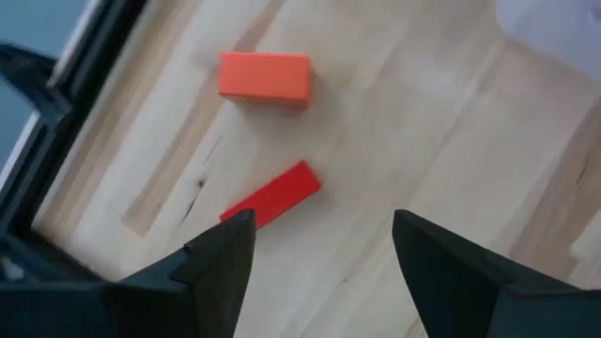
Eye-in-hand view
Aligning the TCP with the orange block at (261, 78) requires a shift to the left.
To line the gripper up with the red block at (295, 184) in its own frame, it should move 16 millimeters to the left and 27 millimeters down.
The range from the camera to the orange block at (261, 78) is 202 millimeters.
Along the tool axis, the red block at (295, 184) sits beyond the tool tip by 104 millimeters.
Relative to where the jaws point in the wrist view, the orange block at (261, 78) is 45 millimeters up.
